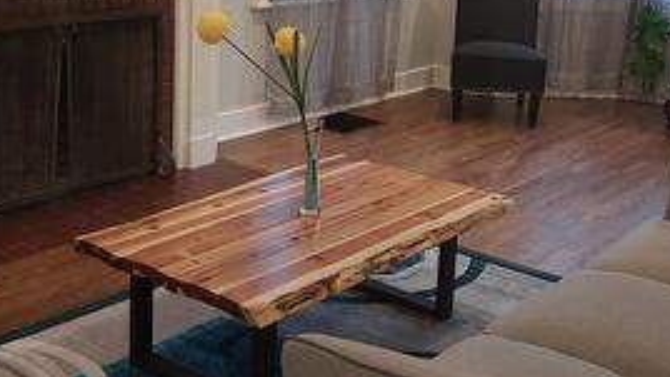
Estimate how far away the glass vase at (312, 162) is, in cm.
278.5
